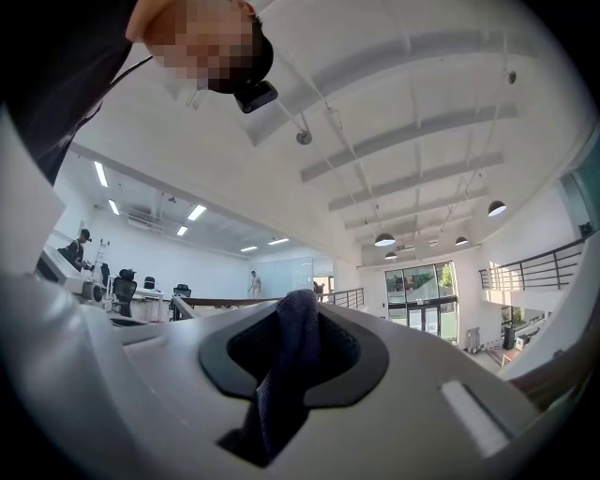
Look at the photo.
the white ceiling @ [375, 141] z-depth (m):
2.3
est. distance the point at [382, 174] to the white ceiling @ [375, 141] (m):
1.1
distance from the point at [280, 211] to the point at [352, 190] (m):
2.3
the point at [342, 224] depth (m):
5.3
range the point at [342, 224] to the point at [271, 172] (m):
3.6
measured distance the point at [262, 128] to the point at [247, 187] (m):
1.1
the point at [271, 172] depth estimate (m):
2.6
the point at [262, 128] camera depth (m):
2.1
